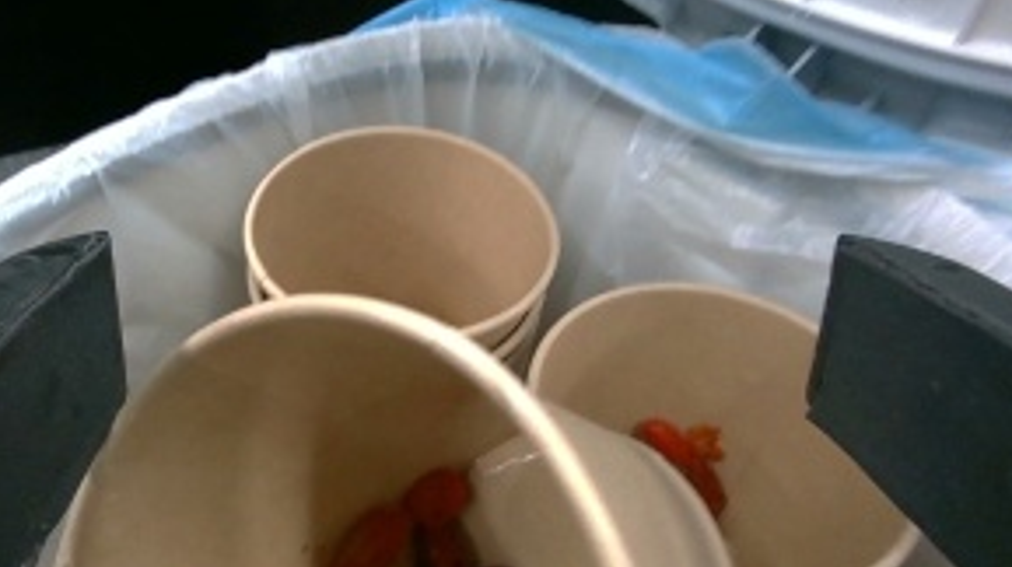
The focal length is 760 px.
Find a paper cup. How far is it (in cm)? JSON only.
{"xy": [397, 215], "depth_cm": 21.4}
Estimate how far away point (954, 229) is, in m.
0.159
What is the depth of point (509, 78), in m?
0.222
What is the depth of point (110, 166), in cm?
17.0
